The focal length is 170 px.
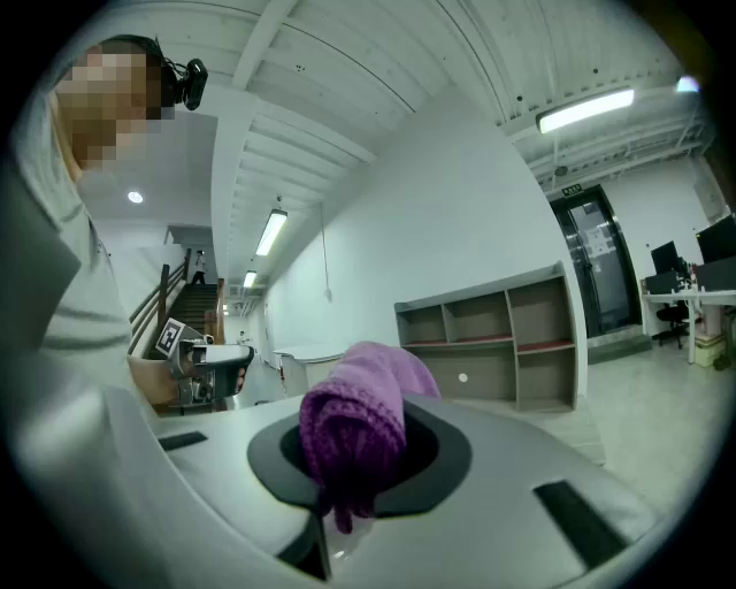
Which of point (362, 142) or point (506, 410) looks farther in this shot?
point (362, 142)

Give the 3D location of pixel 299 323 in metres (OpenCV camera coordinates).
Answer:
(-1.030, 0.464, 2.509)

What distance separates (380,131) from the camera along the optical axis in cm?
128.7

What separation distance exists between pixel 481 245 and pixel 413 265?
17.37 inches

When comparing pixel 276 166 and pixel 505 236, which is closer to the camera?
pixel 505 236

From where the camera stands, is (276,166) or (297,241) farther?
(297,241)

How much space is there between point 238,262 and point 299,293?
6.306ft

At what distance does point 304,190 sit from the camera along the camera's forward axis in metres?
1.840

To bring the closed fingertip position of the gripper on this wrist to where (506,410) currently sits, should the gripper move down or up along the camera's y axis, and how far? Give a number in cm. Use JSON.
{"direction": "down", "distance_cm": 48.3}

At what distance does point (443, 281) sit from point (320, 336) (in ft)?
5.225

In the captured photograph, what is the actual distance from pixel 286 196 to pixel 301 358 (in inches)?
74.28

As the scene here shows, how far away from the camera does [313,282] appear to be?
7.165ft

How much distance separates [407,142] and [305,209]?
1585mm

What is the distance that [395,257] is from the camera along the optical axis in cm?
124.2

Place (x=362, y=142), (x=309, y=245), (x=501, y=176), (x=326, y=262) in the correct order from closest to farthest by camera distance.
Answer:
1. (x=501, y=176)
2. (x=362, y=142)
3. (x=326, y=262)
4. (x=309, y=245)

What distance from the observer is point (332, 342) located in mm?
1828

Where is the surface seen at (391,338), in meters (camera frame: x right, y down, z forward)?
(0.179, 0.337, 1.251)

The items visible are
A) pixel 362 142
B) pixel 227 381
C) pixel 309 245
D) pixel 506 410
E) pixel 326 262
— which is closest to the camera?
pixel 227 381

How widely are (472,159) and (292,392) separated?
2.217 metres

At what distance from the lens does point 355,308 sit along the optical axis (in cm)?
155.3

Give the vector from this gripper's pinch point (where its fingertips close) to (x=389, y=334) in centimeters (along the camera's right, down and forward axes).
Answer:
(17.0, 25.3, 116.0)

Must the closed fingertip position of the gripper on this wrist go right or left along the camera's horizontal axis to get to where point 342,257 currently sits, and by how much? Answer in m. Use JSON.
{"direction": "left", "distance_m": 0.250}

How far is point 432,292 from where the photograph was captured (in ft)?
3.356

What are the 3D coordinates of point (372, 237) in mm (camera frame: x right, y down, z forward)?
(39, -471, 1420)

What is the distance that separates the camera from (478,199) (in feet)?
2.634

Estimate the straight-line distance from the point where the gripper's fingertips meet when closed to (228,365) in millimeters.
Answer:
313

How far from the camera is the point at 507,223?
70.5cm
